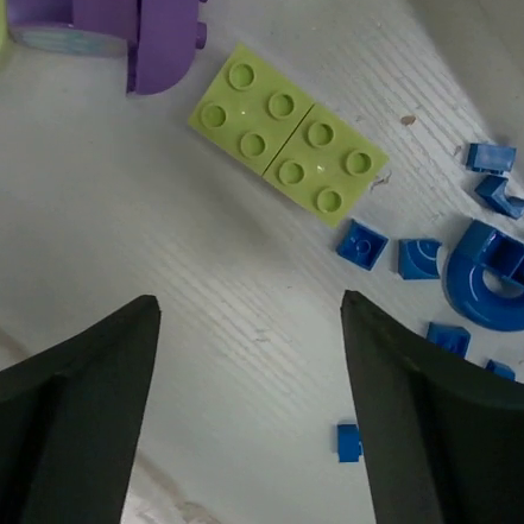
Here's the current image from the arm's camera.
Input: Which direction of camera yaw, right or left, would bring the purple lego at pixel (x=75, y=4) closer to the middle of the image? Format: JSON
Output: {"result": "left"}
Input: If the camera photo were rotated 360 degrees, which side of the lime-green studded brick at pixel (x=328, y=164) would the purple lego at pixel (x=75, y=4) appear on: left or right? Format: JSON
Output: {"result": "left"}
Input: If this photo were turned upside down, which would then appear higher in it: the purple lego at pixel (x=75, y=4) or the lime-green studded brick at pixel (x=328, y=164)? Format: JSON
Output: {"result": "the lime-green studded brick"}
